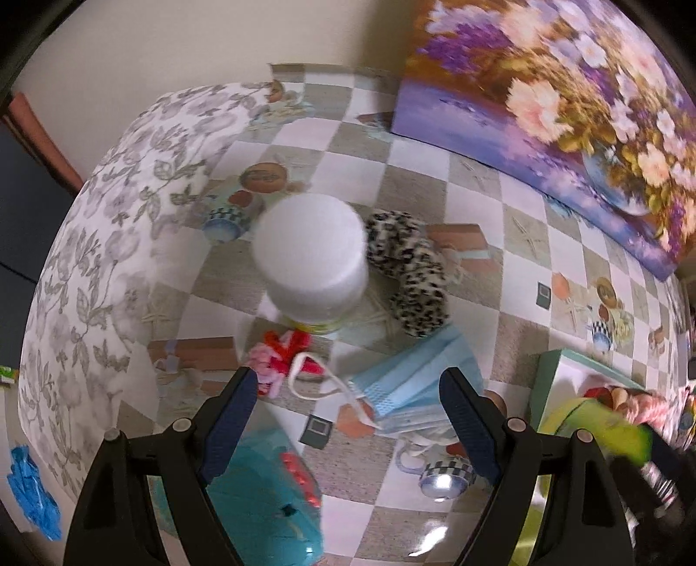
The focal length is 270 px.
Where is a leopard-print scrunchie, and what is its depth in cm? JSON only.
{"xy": [409, 270], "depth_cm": 16.6}
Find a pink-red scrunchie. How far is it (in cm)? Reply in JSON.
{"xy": [279, 357], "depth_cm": 17.3}
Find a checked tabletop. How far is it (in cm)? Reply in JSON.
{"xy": [435, 183], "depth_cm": 24.5}
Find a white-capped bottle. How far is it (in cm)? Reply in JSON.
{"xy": [311, 257], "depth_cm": 10.9}
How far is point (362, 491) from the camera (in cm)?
16.8
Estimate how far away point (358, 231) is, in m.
0.113
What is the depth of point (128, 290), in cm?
20.6
